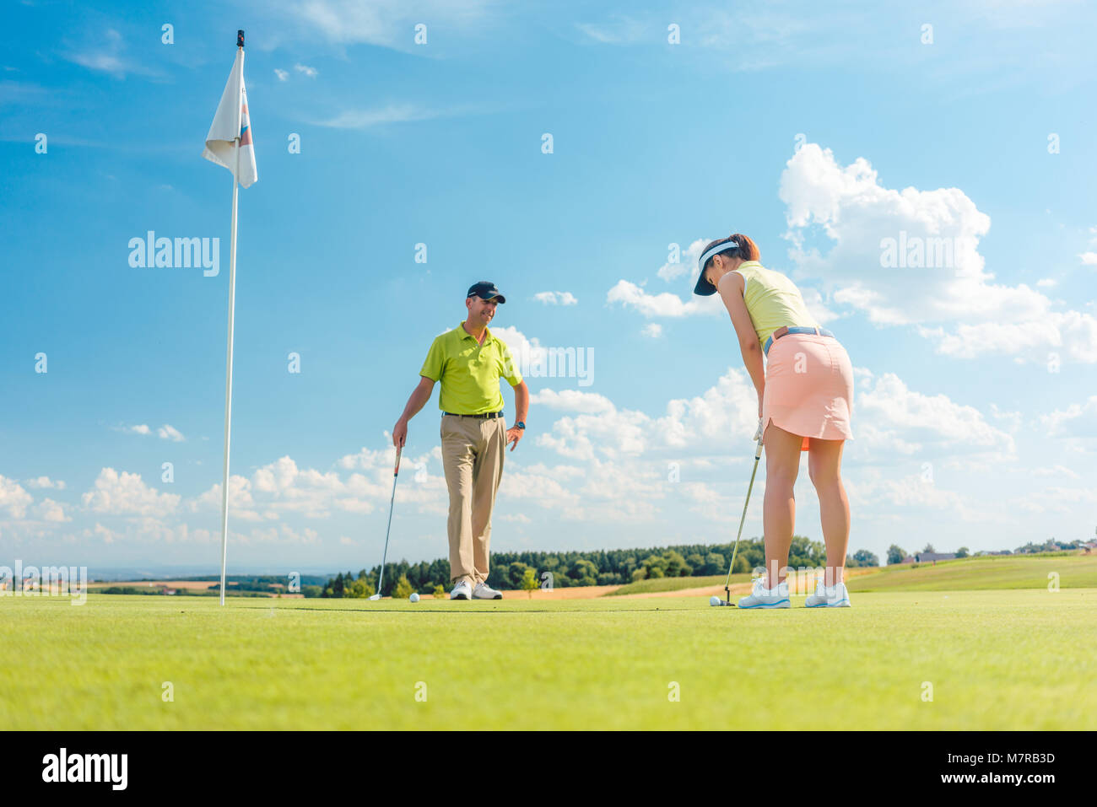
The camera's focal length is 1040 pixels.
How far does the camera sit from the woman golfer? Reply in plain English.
It's about 4.00 m away.

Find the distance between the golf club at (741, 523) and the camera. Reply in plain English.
About 4.52 m.

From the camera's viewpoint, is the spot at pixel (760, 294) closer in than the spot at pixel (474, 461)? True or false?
true

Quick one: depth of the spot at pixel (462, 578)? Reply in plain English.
Its depth is about 5.36 m.

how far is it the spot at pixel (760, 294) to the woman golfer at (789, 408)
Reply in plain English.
Looks like 0.50 m.

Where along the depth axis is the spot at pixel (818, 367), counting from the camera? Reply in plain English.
It's 4.01 m away.

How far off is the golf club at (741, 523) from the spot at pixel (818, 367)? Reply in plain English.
Roughly 0.86 m in a straight line.

